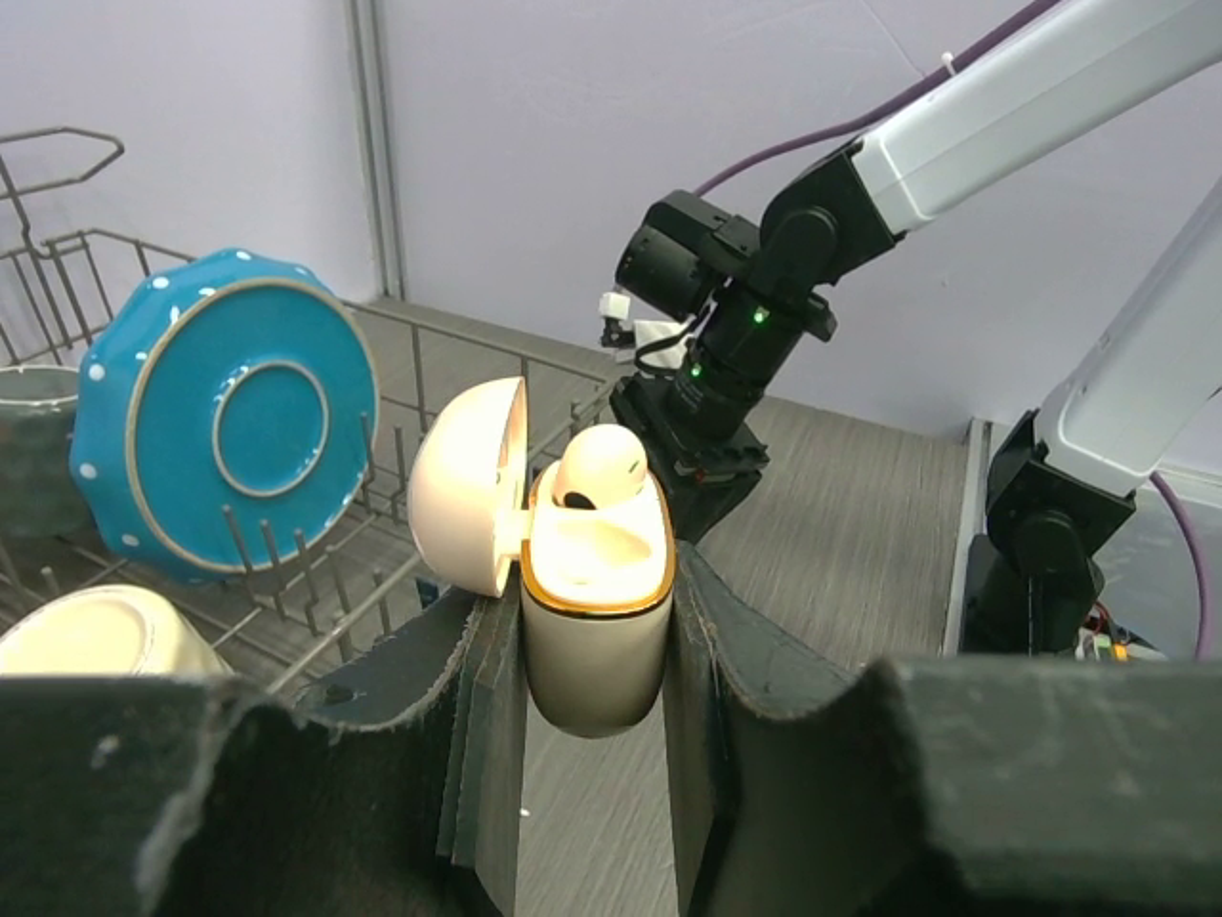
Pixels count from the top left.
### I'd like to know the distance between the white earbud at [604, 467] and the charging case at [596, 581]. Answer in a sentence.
I'd say 26 millimeters.

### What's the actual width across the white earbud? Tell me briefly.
About 15 millimeters.

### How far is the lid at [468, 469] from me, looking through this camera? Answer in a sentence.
I'd estimate 98 millimeters.

